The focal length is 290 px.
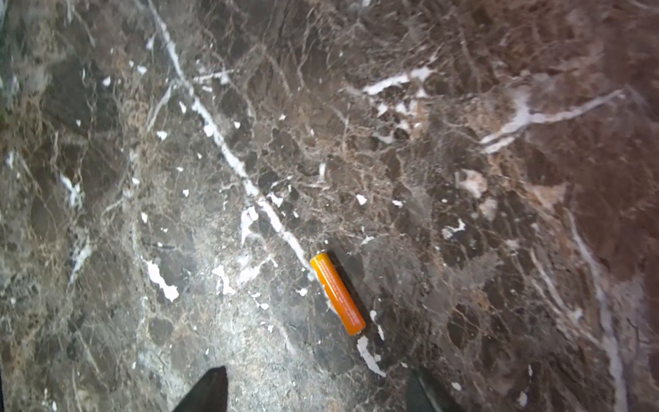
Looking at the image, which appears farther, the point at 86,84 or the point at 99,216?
the point at 86,84

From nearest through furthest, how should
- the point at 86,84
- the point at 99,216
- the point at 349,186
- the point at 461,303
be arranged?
the point at 461,303 → the point at 349,186 → the point at 99,216 → the point at 86,84

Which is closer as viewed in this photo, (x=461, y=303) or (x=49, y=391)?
(x=461, y=303)

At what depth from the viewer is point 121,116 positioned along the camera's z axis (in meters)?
0.208

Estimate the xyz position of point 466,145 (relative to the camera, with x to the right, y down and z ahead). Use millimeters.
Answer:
(75, -31, 165)

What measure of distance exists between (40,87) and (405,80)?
0.285 m

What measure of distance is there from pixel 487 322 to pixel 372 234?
0.229 ft

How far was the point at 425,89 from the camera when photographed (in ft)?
0.572

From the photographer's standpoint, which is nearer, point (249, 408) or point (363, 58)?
point (249, 408)

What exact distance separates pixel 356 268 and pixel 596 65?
0.526 ft

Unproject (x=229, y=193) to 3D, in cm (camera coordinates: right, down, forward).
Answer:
(-6.5, -0.7, 18.2)

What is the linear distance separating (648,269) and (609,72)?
0.094 metres

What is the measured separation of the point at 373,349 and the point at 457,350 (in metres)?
0.042

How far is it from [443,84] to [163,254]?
0.198 m

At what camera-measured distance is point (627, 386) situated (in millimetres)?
134

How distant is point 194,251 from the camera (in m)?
0.179

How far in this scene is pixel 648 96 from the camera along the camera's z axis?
15.6 centimetres

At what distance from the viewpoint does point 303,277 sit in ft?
0.542

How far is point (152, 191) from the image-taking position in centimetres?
19.2

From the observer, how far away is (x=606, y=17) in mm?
166

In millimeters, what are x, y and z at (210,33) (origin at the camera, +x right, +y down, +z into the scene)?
(-86, -115, 208)

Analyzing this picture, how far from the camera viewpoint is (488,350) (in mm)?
144

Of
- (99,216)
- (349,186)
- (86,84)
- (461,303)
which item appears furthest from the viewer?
(86,84)
